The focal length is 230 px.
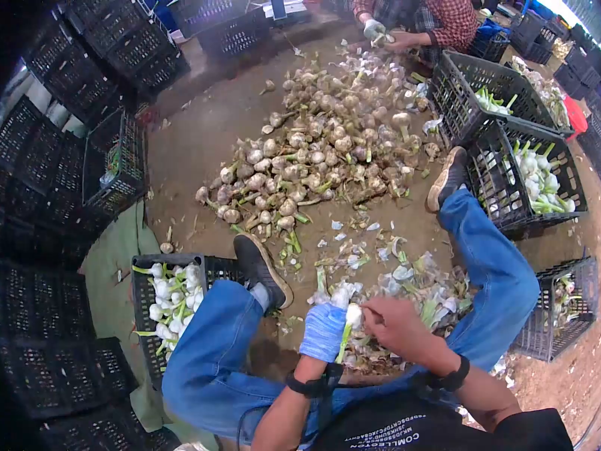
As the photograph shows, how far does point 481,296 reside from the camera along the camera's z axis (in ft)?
1.219

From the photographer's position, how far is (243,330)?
48.2 centimetres

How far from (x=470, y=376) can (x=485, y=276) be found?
0.251 m

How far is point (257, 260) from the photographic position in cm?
68.0

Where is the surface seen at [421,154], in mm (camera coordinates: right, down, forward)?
(428, -258, 720)

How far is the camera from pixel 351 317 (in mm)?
341

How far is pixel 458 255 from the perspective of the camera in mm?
577

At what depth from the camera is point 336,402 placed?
366 mm

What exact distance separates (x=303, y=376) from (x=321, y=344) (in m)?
0.066

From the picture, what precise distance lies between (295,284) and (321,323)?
37.1cm

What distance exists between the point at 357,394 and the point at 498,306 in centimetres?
35.2

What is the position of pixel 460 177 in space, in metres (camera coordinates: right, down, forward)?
(0.498, -0.157, 0.591)

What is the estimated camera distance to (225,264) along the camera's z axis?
64.9 centimetres

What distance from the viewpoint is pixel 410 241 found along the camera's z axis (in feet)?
2.118

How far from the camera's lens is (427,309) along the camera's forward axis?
54.8 cm

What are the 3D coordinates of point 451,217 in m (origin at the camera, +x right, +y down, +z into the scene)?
(0.448, -0.026, 0.584)

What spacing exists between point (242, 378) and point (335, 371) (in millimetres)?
174
